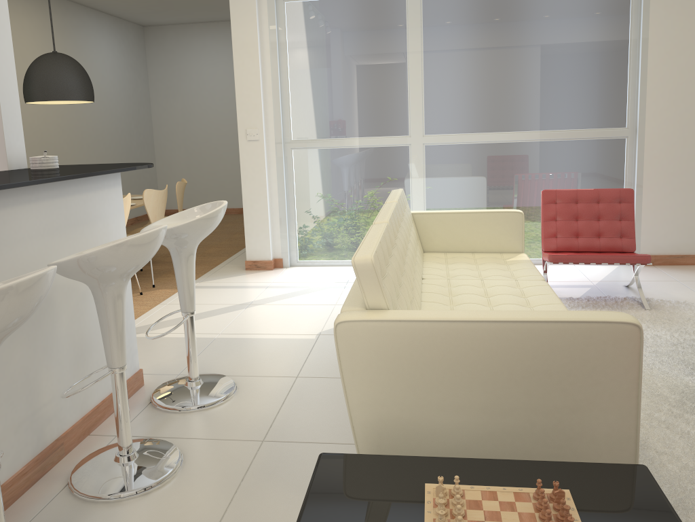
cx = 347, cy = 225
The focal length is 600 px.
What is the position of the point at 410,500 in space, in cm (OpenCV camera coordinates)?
(16, 70, 153)

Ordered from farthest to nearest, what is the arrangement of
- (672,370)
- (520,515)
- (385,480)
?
(672,370) > (385,480) > (520,515)

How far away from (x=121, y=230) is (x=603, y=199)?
11.8ft

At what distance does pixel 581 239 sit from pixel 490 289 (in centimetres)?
176

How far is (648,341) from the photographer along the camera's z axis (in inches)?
145

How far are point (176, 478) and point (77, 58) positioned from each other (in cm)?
724

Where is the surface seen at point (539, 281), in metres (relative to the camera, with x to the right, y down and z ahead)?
(1.12, 0.32, 3.52)

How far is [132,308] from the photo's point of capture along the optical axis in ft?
10.7

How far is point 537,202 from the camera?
18.8 feet

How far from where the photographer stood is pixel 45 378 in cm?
251

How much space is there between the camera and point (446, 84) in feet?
18.6

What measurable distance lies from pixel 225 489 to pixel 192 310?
1025mm

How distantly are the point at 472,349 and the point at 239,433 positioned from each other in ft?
4.41

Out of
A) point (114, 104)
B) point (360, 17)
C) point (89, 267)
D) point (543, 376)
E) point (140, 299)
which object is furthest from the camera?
point (114, 104)

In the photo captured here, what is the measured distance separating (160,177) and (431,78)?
20.6ft

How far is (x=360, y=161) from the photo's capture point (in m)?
5.88

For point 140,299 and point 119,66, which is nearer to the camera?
point 140,299

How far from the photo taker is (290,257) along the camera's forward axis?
241 inches

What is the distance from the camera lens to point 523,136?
5627mm

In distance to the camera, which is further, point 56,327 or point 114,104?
point 114,104

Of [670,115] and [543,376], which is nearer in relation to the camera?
[543,376]

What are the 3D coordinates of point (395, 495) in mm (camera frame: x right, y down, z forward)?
(123, 697, 1550)

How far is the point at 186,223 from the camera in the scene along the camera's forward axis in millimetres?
2849
